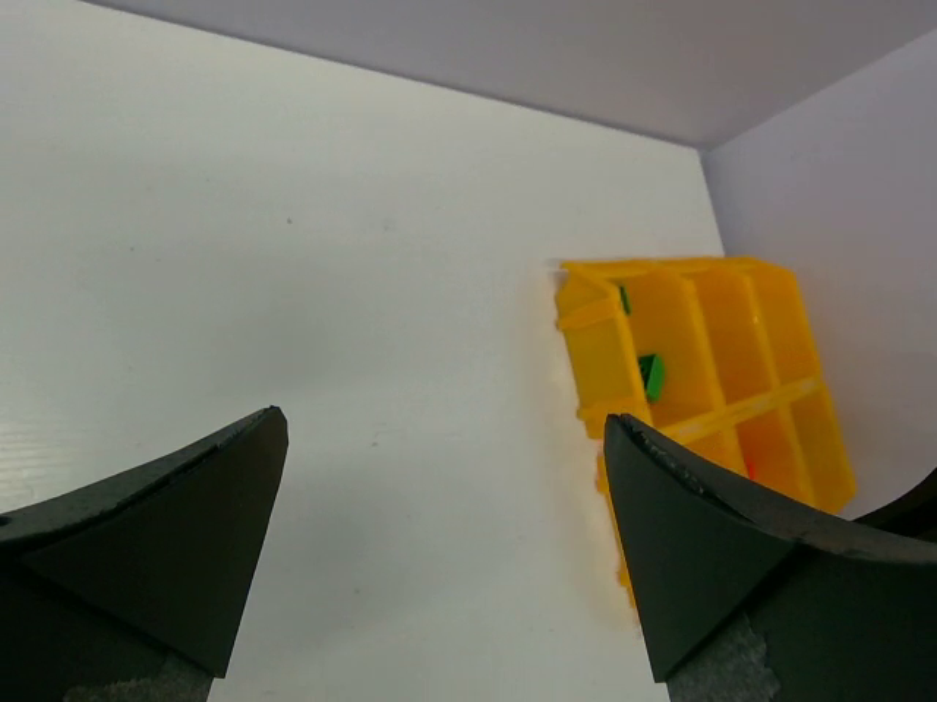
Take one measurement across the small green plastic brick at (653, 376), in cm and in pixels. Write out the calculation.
Physical span ≈ 4.4 cm
Opposite edges: (648, 354), (658, 397)
Span in the image = sqrt((658 - 648)^2 + (397 - 354)^2) = 44 px
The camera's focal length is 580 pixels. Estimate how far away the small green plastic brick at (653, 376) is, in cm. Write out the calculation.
Depth = focal length * physical span / span in the image = 580 * 4.4 / 44 = 58.0 cm
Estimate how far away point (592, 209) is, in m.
0.63
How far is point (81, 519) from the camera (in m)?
0.08
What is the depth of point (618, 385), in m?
0.51
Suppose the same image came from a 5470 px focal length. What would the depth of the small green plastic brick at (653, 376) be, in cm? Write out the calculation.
Depth = focal length * physical span / span in the image = 5470 * 4.4 / 44 = 547.0 cm
